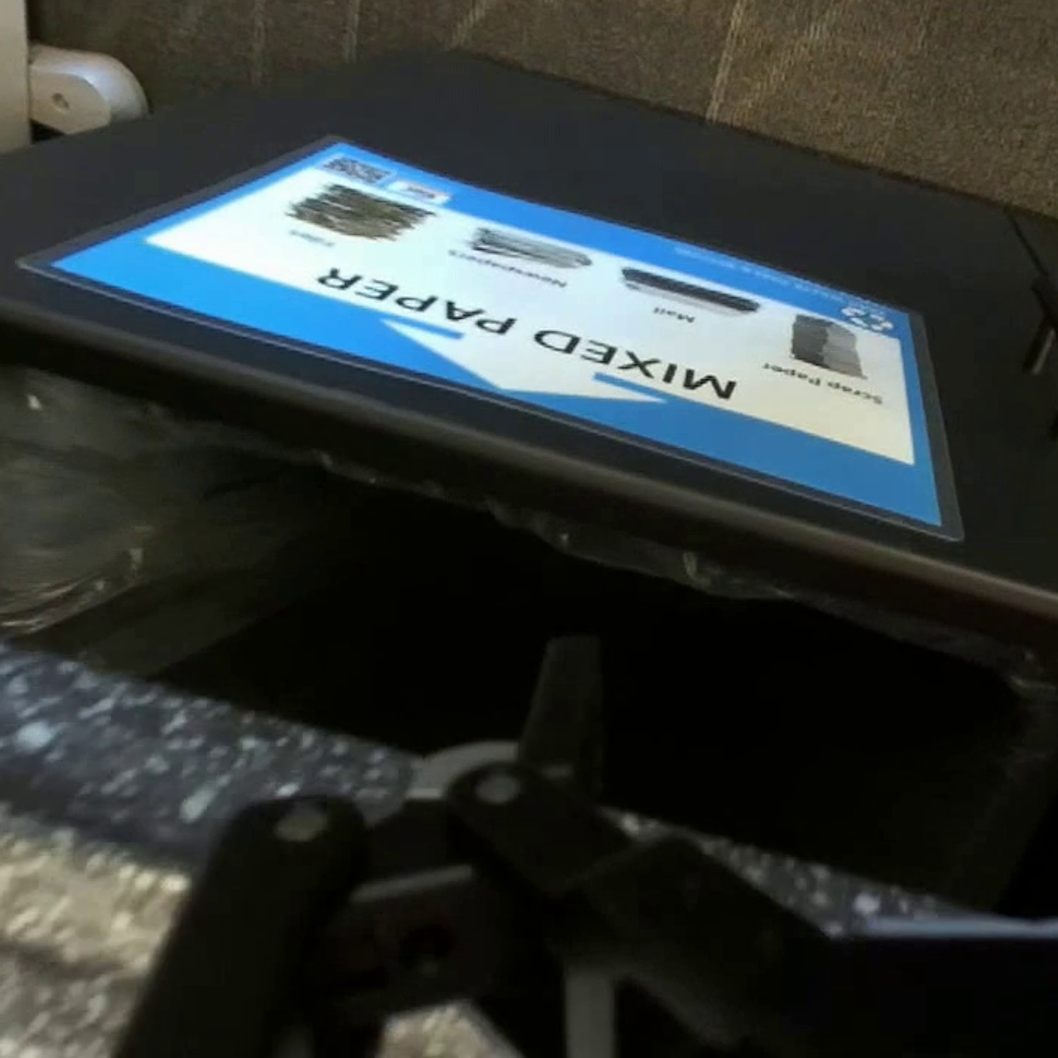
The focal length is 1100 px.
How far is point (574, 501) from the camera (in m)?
0.318
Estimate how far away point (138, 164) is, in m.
0.422
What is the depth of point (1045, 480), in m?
0.381
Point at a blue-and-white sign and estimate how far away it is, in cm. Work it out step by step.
Pixel: (357, 258)
Edge pixels: (178, 205), (937, 422)
Size in pixels = sqrt((937 - 178)^2 + (422 - 205)^2) = 789 px
True size: about 28.6 cm
Distance = focal length * true size / size in pixels = 1100 * 28.6 / 789 = 39.9 cm
